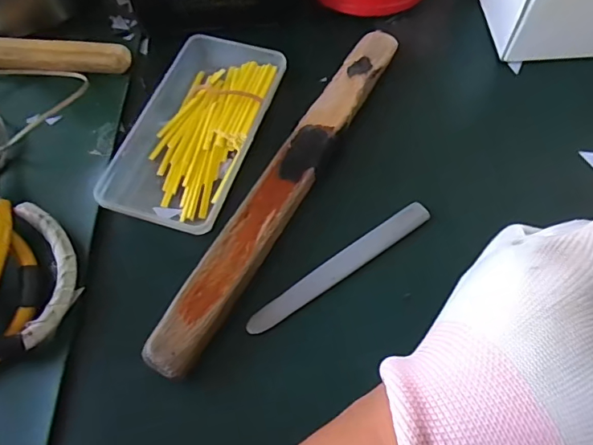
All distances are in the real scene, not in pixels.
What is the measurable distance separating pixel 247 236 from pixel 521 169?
189 mm

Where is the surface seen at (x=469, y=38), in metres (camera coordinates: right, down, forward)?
(0.137, -0.145, 0.378)

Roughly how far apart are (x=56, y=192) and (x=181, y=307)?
125 mm

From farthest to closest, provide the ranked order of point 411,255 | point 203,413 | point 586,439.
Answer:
point 411,255
point 203,413
point 586,439

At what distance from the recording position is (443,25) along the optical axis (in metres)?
0.387

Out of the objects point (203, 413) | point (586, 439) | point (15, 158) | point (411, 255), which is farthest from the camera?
point (15, 158)

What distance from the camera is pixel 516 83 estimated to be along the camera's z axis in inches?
13.97

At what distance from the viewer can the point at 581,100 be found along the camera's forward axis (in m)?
0.345

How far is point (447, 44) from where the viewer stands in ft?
1.234

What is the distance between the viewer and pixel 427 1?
15.77 inches

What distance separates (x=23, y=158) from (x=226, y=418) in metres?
0.230

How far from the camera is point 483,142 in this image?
0.331m

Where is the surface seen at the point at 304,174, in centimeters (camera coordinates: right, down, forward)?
(0.5, -3.0, 29.9)

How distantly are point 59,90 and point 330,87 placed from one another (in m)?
0.221

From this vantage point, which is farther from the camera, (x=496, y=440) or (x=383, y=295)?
(x=383, y=295)

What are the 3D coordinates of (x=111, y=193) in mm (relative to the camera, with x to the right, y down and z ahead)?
(-117, -19, 303)

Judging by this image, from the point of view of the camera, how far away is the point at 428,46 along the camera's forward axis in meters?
0.374

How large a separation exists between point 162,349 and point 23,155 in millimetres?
190

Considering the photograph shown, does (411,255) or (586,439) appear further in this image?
(411,255)

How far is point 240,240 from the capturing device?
278mm

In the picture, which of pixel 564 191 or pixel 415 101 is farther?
pixel 415 101

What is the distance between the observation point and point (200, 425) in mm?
261

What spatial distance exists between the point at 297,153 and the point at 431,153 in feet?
0.311
